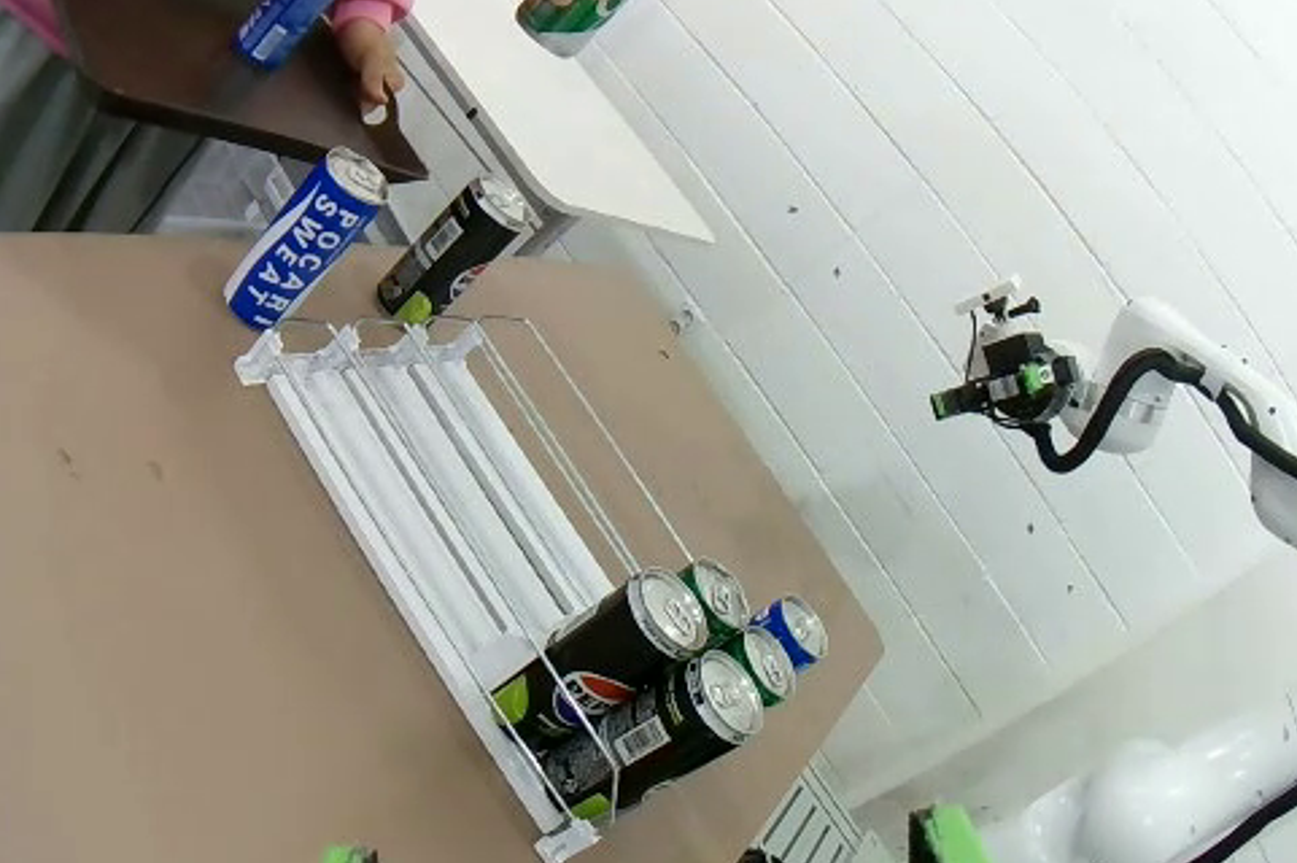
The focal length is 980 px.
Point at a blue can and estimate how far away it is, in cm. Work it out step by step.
Location: (796, 627)
Edge pixels: (771, 604), (821, 657)
Span in pixels = sqrt((821 - 771)**2 + (657 - 604)**2) = 73 px
True span ~ 5.1 cm
Distance = focal length * true span / span in pixels = 980 * 5.1 / 73 = 68.5 cm
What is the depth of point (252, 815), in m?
0.43
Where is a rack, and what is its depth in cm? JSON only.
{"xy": [459, 527], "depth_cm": 67.0}
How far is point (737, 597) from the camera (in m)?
0.62
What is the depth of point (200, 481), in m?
0.52
